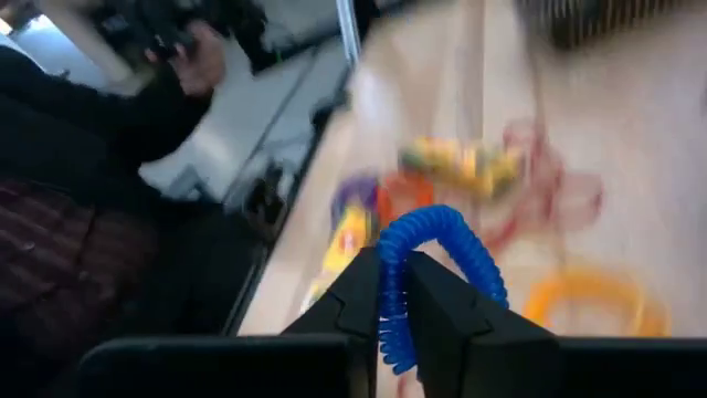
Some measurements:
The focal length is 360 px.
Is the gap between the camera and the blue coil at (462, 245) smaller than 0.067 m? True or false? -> false
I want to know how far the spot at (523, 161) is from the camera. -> 0.253 m
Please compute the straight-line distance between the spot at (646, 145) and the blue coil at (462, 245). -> 0.184 m
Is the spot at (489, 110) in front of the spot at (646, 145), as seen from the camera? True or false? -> false
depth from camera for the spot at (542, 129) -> 0.264 m
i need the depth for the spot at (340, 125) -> 0.427 m
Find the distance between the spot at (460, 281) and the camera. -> 0.080 m
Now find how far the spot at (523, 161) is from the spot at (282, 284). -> 0.209 m
